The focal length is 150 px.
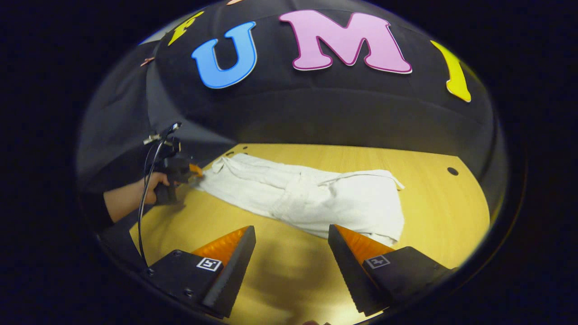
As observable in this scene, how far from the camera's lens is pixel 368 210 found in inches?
8.79

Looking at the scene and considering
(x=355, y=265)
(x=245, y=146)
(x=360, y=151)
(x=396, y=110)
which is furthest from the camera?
(x=245, y=146)

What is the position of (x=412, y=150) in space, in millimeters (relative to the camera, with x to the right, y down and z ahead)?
(505, -71, 435)

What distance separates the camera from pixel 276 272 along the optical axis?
7.18 inches

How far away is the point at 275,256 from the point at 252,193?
0.659 feet

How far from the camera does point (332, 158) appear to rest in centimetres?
48.1

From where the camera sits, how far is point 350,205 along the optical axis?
0.789ft

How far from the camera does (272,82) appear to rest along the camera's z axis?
0.42 m

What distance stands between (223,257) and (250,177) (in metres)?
0.37

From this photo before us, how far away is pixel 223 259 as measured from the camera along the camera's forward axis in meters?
0.08

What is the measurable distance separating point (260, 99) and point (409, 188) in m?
0.59

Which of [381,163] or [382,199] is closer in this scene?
[382,199]

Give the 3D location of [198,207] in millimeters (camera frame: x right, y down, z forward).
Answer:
(-265, 137, 347)

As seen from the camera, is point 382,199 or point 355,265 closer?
point 355,265

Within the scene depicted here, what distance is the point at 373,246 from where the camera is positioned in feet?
0.29

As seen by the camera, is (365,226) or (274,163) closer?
(365,226)

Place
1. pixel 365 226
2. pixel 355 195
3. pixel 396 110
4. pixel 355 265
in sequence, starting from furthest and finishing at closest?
1. pixel 396 110
2. pixel 355 195
3. pixel 365 226
4. pixel 355 265

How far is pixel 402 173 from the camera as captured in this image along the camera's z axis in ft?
1.13

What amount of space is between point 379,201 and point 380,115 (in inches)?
13.58

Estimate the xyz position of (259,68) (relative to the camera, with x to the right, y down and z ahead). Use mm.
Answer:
(-102, -380, 384)

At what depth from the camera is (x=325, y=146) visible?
562mm

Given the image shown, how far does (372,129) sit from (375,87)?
0.571 feet

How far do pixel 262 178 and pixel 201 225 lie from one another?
23.4cm
